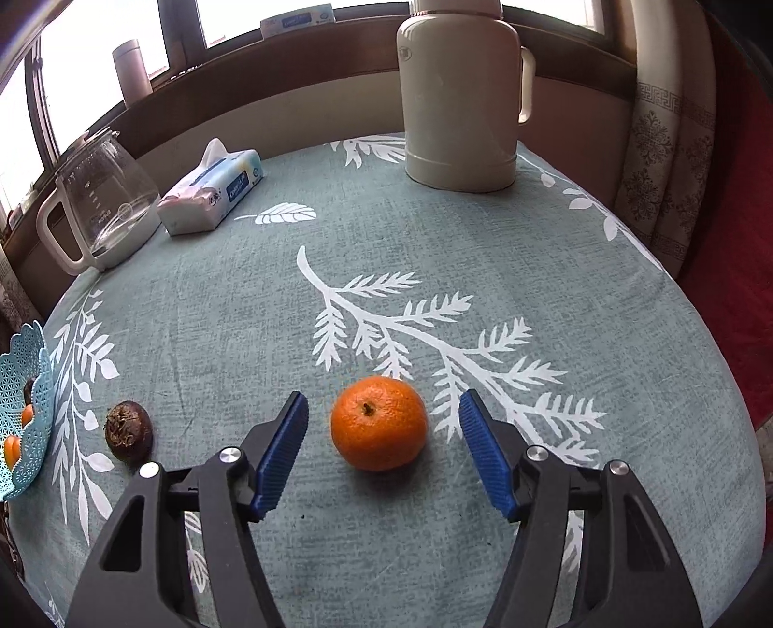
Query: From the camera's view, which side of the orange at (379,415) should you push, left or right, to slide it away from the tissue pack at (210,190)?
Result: left
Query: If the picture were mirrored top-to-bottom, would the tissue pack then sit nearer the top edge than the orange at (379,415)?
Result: no
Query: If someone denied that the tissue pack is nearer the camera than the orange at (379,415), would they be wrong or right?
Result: right
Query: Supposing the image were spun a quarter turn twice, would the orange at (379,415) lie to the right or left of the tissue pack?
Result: left
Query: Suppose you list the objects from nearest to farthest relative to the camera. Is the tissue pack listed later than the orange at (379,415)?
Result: yes
